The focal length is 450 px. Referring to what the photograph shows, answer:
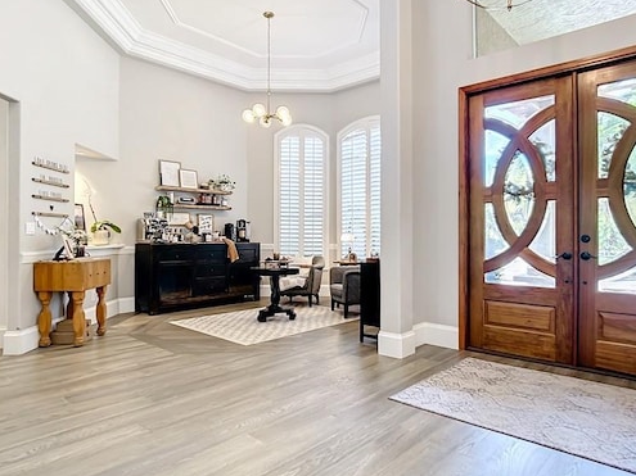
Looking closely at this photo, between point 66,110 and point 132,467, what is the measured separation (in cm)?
434

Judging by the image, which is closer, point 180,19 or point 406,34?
point 406,34

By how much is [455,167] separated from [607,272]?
61.3 inches

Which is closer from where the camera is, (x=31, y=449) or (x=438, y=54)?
(x=31, y=449)

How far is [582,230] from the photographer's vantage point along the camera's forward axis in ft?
12.1

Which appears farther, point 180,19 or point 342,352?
point 180,19

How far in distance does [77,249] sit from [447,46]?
14.9ft

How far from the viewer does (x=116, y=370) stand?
3866 mm

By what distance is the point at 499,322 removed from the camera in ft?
13.7

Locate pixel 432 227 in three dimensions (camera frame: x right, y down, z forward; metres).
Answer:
(1.15, -0.11, 4.45)

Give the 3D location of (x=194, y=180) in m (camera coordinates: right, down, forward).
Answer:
(-2.04, -0.97, 7.39)

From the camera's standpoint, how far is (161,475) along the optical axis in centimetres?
221

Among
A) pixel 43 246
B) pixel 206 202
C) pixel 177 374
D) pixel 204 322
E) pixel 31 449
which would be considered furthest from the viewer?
pixel 206 202

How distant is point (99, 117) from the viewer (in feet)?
19.4

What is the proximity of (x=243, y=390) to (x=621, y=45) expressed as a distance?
3938 mm

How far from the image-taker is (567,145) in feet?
12.2

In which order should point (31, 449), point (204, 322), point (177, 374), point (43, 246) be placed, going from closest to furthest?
point (31, 449) → point (177, 374) → point (43, 246) → point (204, 322)

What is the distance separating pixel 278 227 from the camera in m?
8.15

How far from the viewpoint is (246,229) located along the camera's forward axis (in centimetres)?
800

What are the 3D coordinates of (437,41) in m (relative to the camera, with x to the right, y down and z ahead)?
(1.21, -1.99, 4.39)

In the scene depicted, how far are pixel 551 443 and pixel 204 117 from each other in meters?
6.82

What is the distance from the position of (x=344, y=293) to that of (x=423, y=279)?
1770mm

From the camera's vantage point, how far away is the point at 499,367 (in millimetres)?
3800
